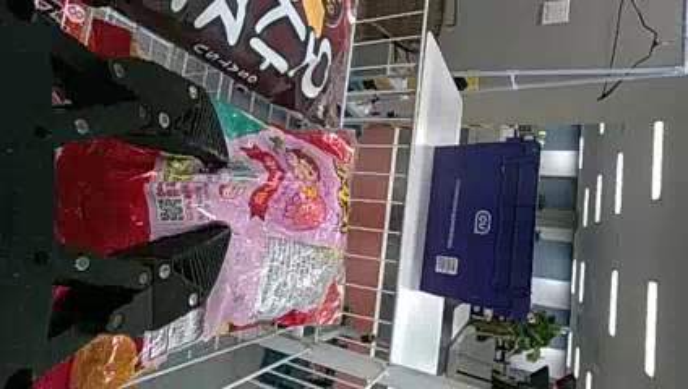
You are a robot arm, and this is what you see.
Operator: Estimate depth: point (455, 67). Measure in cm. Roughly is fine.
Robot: The depth is 208 centimetres.
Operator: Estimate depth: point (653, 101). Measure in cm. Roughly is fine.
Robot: The depth is 185 centimetres.
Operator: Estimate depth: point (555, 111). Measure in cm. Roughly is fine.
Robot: The depth is 212 centimetres.
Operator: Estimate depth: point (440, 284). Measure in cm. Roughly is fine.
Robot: The depth is 112 centimetres.
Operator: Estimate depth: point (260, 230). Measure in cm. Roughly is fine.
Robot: The depth is 20 centimetres.
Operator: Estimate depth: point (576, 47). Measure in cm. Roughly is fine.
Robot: The depth is 177 centimetres.
